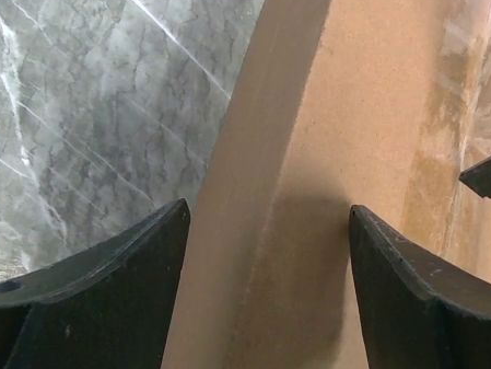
Would the box @ (420,34) need to travel left to come in line with the gripper, which stays still? (Y/N)
Y
Is the gripper's fingertip position short of the box @ (420,34) after moving 4 cm forward? (Y/N)
Y
